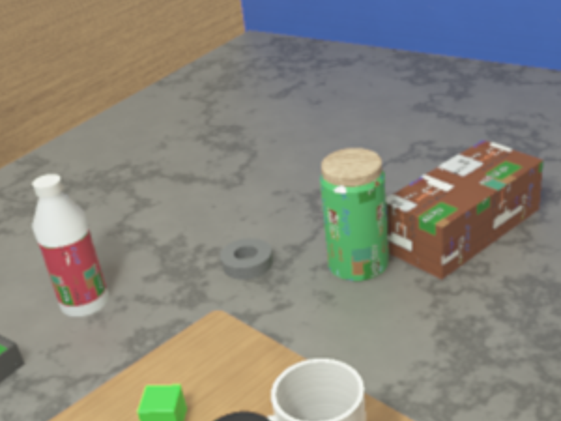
**Depth estimate for the spot at column 335, row 217, please.**
about 36.5 inches

**Quick one: depth of the jar at column 354, row 214?**
about 36.0 inches

**Estimate, in the real 3D scene, the distance from the spot at column 15, row 350 to the jar at column 354, row 214.**
about 16.4 inches

**Find the distance between the spot at column 530, row 184 and the camera.**
about 40.3 inches

**what depth is the spot at column 432, row 238 at**
about 36.8 inches

**camera distance: the spot at column 15, row 350 less than the spot at column 285, row 113?**
yes

**How much farther off is the spot at column 309, row 43 than the spot at column 361, row 188?**
about 32.7 inches

